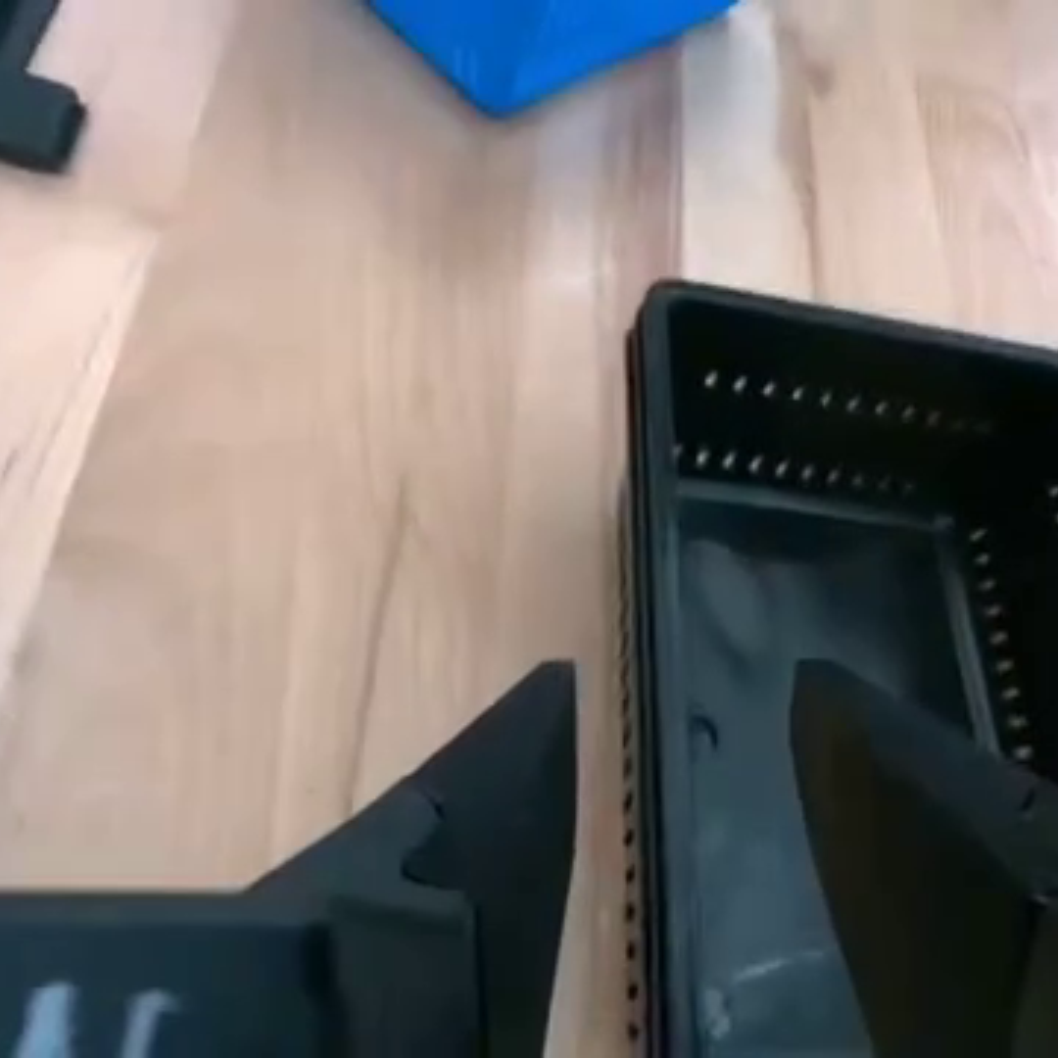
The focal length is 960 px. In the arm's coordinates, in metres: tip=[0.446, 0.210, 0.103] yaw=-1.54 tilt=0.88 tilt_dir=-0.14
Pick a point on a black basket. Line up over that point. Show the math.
Black basket: at (897, 524)
Going straight down, the gripper lands at: (546, 853)
Error right in the picture ≈ 0.087 m
Error up in the picture ≈ 0.083 m
Picture right, in the arm's axes = (cos(yaw), sin(yaw)) = (cos(-1.54), sin(-1.54)) = (0.031, -1.000)
Picture up, in the arm's axes = (-sin(yaw), cos(yaw)) = (1.000, 0.031)
Move = error right * picture right + error up * picture up = 0.087 * (0.031, -1.000) + 0.083 * (1.000, 0.031) = (0.086, -0.084) m
Target = tip + move = (0.446, 0.210) + (0.086, -0.084) = (0.532, 0.126) m
Length of the move = sqrt(0.086^2 + (-0.084)^2) = 0.120 m
Lined up before moving (within 0.02 m)? 0.120 >= 0.02, so no
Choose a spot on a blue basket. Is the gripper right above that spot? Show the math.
Blue basket: at (512, 48)
Going straight down, the gripper lands at: (546, 853)
Error right in the picture ≈ -0.022 m
Error up in the picture ≈ 0.204 m
Picture right, in the arm's axes = (cos(yaw), sin(yaw)) = (cos(-1.54), sin(-1.54)) = (0.031, -1.000)
Picture up, in the arm's axes = (-sin(yaw), cos(yaw)) = (1.000, 0.031)
Move = error right * picture right + error up * picture up = -0.022 * (0.031, -1.000) + 0.204 * (1.000, 0.031) = (0.203, 0.028) m
Target = tip + move = (0.446, 0.210) + (0.203, 0.028) = (0.649, 0.238) m
Length of the move = sqrt(0.203^2 + 0.028^2) = 0.205 m
Lined up (within 0.02 m)? 0.205 >= 0.02, so no
